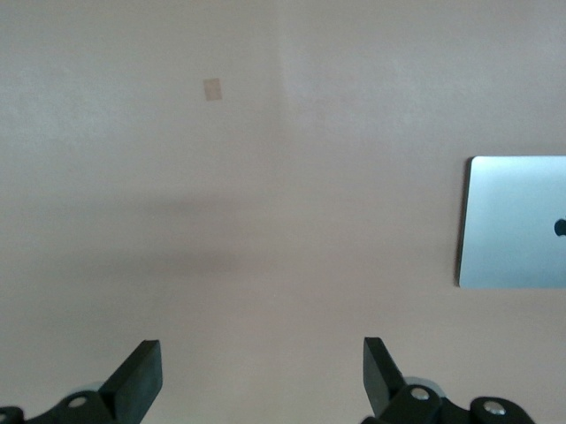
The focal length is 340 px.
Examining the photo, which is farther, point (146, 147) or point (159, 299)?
point (159, 299)

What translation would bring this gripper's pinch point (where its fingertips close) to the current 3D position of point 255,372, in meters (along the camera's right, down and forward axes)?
(-0.043, 0.208, 0.425)

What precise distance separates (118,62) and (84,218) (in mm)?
242

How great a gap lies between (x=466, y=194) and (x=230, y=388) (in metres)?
0.507

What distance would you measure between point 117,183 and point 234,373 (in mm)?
371

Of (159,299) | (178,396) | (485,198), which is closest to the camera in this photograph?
(485,198)

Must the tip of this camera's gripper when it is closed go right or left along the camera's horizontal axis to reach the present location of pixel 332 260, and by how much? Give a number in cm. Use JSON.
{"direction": "right", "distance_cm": 8.4}

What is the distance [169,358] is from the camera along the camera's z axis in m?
0.584

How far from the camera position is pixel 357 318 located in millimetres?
568

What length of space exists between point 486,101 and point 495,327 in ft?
1.208

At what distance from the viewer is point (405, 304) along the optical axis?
563 mm

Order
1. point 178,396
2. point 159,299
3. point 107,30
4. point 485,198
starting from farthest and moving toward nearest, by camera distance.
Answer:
point 178,396 > point 159,299 > point 485,198 > point 107,30

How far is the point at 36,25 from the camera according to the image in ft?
1.559

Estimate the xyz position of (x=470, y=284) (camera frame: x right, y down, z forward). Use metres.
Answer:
(0.299, 0.112, 0.550)

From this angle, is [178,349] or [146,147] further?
[178,349]

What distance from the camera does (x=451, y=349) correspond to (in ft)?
1.903

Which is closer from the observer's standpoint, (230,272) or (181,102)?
(181,102)

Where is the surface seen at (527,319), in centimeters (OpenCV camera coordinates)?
(40.5, 17.3, 56.8)

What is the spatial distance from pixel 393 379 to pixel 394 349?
51.8 cm

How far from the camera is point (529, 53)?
483mm

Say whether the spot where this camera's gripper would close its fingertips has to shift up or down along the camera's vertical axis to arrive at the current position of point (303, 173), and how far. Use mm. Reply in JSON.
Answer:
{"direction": "up", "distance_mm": 126}

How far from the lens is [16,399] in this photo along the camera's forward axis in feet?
1.969

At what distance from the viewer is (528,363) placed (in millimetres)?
586

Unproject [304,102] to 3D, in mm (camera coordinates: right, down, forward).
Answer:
(27, -165, 497)

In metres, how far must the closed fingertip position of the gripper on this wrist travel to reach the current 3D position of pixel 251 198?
0.375

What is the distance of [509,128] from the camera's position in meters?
0.505

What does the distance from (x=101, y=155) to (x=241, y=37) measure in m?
0.271
